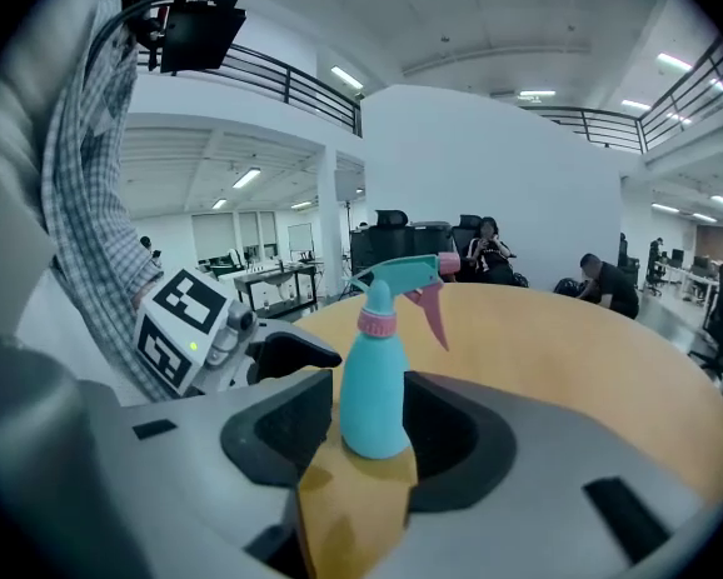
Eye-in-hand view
Which is closest to the camera between the spot at (392, 240) and the spot at (473, 213)? Answer: The spot at (392, 240)
So how far is the spot at (475, 130) from the spot at (473, 213)? Answer: Approx. 111cm
which of the spot at (262, 144) and the spot at (477, 178) does the camera see from farther away Answer: The spot at (262, 144)
What is the distance between the camera and the spot at (475, 130)? Answer: Approx. 172cm
How distant is the spot at (335, 283) from the spot at (477, 178)? Answer: Approx. 249cm
